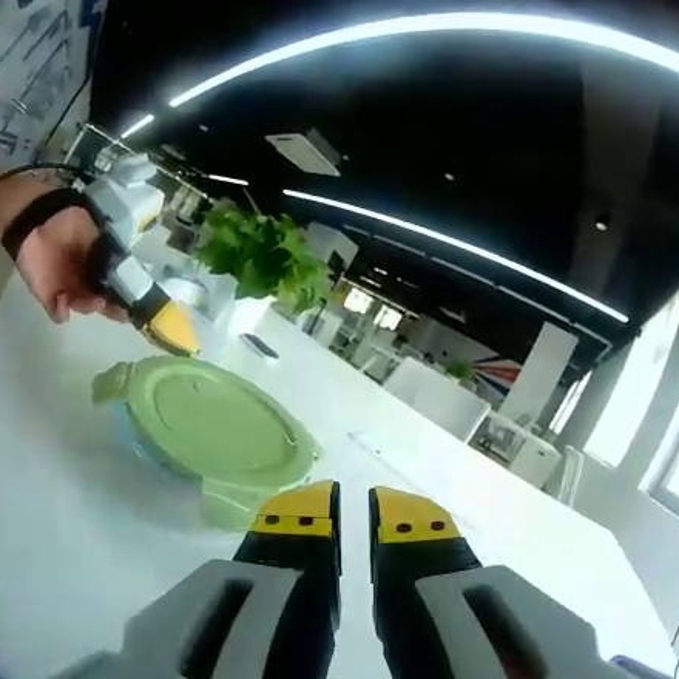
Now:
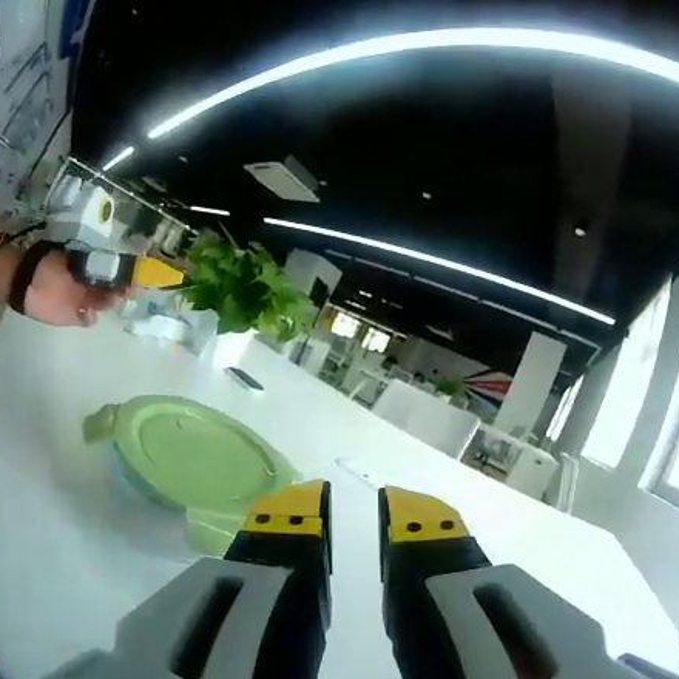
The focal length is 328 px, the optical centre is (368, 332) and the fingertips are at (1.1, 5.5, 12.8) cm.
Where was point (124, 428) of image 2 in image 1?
[137, 388]
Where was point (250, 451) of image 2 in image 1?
[269, 417]
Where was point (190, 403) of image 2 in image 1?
[207, 365]
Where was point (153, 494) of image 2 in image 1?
[166, 460]
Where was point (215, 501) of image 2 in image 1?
[232, 471]
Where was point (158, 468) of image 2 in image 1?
[173, 433]
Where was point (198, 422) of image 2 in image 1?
[215, 384]
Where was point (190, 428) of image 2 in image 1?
[207, 390]
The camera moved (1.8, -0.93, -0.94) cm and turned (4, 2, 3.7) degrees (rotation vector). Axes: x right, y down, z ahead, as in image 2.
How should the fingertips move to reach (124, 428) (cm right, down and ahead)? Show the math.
Match in image 1: (137, 388)
Lens distortion: too large to triangulate
Depth by eye ≈ 18.8 cm
Right of the camera ≈ -18.4 cm
Down from the camera ≈ 7.2 cm
Offset = (right, down, depth) - fingertips = (-18.4, 7.2, 18.8) - (1.1, 5.5, 12.8) = (-19.5, 1.7, 6.0) cm
Between the fingers? no
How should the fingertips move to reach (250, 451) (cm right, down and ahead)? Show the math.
Match in image 1: (269, 417)
Lens distortion: too large to triangulate
Depth by eye ≈ 28.9 cm
Right of the camera ≈ -11.4 cm
Down from the camera ≈ 11.6 cm
Offset = (right, down, depth) - fingertips = (-11.4, 11.6, 28.9) - (1.1, 5.5, 12.8) = (-12.5, 6.1, 16.1) cm
Between the fingers? no
